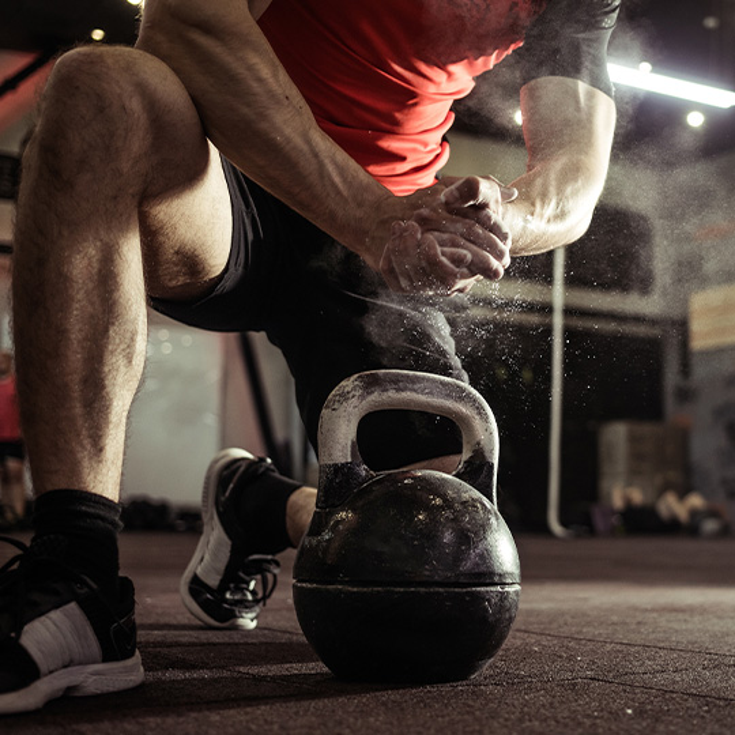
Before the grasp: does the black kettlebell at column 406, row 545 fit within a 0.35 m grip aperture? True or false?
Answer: True
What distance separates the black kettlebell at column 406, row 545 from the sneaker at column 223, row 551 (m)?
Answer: About 0.50 m
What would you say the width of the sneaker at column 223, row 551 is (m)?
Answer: About 0.10 m
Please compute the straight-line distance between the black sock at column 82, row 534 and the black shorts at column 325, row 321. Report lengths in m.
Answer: About 0.43 m
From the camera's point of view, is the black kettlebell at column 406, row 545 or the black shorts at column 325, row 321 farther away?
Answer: The black shorts
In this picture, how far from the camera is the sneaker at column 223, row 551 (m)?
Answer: About 1.71 m
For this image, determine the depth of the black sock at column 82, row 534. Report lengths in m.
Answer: About 1.25 m
